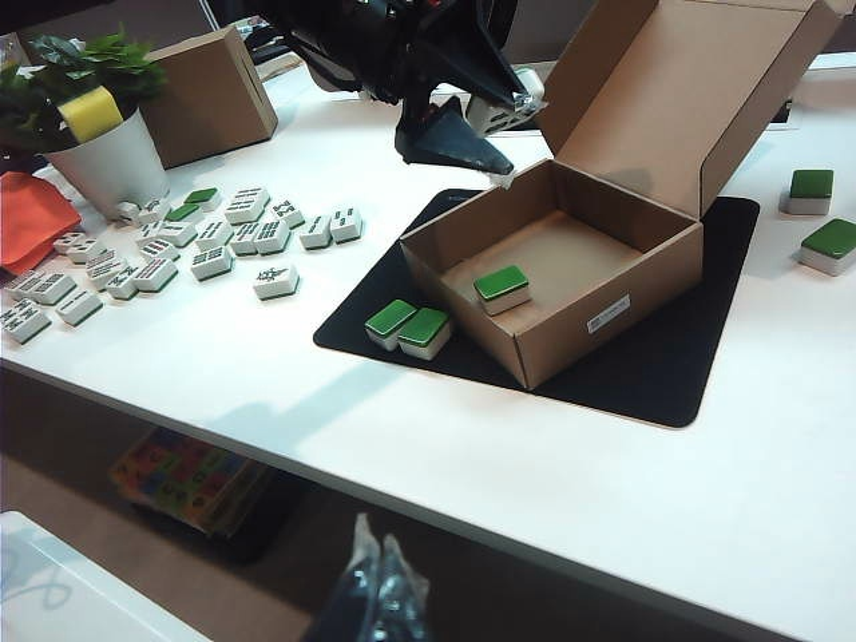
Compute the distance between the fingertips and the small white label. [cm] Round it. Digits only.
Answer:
42
